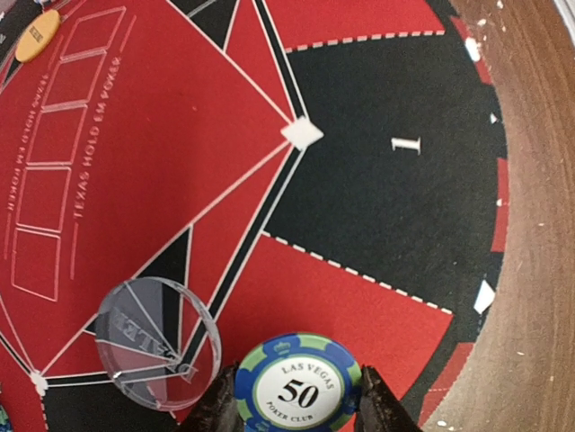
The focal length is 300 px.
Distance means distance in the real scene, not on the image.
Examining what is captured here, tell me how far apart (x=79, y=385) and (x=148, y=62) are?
17.8 cm

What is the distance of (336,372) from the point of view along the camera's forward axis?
0.083 metres

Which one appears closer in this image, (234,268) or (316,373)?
(316,373)

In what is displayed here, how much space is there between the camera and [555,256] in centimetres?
11.4

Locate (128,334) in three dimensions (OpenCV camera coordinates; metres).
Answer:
(-0.074, 0.048, 0.114)

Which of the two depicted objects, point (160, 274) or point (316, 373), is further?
point (160, 274)

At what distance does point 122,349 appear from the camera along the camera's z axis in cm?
11.4

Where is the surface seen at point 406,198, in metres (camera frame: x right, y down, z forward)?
(0.046, -0.011, 0.120)

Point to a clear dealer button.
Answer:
(157, 342)

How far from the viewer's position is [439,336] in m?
0.113

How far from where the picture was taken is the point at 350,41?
128mm

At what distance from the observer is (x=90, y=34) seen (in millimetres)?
140

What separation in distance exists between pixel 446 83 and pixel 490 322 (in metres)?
0.115

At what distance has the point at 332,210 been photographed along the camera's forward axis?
0.396ft

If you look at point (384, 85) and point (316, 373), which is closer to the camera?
point (316, 373)

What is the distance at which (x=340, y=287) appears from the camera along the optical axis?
118mm

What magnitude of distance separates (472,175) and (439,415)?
0.111m

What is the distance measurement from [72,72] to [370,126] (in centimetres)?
18.1
